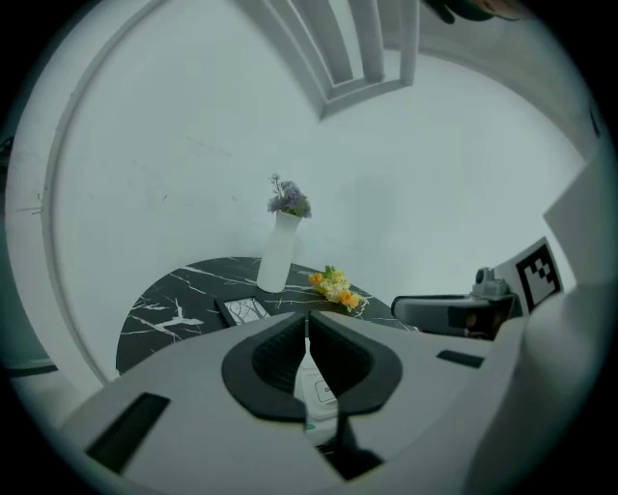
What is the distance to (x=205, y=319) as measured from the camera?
0.763 feet

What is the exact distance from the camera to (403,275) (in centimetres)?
60.0

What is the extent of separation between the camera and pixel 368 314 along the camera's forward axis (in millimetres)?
452

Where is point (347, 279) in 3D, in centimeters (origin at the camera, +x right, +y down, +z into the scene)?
(20.0, 18.1, 71.3)

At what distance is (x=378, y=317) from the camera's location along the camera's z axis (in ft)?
1.461

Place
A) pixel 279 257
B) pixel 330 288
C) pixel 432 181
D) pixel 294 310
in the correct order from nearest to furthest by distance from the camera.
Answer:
pixel 294 310
pixel 279 257
pixel 330 288
pixel 432 181

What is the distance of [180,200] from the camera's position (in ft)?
1.075

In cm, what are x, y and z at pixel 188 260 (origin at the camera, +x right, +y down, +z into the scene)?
(-39.5, 5.4, 40.4)

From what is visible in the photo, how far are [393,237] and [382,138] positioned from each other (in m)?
0.537

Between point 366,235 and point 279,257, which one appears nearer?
point 279,257

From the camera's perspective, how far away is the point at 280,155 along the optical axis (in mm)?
619

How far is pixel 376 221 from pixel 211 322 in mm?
717

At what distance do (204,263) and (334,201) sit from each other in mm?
655

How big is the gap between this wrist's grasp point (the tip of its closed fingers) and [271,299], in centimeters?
31.6

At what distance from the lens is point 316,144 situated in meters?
0.787

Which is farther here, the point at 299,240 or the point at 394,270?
the point at 299,240

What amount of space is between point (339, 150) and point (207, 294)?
891 millimetres

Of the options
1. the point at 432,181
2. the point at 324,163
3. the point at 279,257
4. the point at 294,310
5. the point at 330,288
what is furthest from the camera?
the point at 324,163

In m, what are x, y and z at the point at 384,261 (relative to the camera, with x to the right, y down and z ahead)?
(0.364, 0.081, 0.638)

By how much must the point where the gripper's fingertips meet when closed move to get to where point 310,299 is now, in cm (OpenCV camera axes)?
(0.1, 12.5, 34.5)

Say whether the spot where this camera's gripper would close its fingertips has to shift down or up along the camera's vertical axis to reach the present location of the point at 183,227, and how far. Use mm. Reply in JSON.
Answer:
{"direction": "up", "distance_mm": 104}

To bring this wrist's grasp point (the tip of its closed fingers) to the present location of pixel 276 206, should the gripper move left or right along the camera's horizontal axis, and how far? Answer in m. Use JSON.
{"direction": "left", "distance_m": 0.094}

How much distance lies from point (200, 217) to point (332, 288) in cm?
49.2

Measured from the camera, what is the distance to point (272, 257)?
1.349 ft

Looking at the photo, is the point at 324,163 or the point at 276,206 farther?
the point at 324,163

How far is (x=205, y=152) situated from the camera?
33.8 centimetres

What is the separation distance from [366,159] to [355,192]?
199mm
